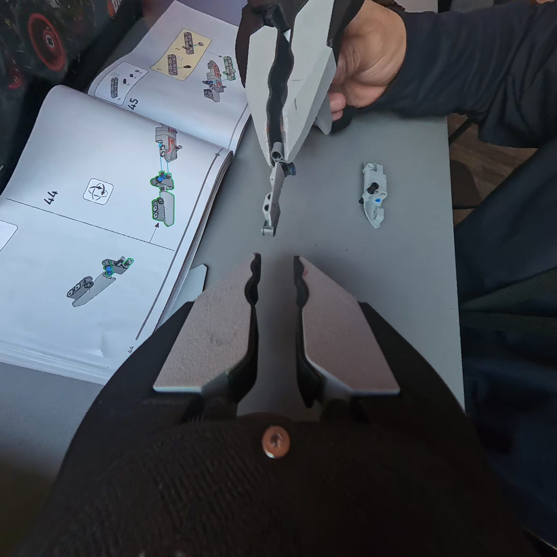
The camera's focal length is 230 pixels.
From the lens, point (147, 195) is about one hundred sixty-six millimetres away.
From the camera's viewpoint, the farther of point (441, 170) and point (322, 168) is point (441, 170).
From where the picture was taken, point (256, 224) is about one hundred ninety-six millimetres away.
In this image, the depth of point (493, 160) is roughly one thousand six hundred thirty-six millimetres.
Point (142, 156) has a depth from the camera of one hundred sixty-nine millimetres.
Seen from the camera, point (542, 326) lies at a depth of one hundred ninety-one millimetres.
